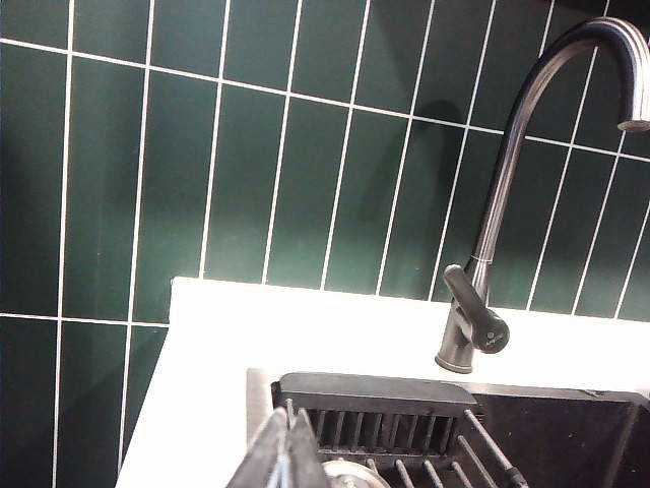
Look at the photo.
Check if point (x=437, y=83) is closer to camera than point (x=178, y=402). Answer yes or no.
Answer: no
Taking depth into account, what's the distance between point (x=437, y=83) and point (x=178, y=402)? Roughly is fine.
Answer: 46 cm
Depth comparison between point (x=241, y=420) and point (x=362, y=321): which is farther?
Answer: point (x=362, y=321)
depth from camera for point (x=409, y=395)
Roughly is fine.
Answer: 49 cm
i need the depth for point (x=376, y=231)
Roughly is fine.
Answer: 61 cm
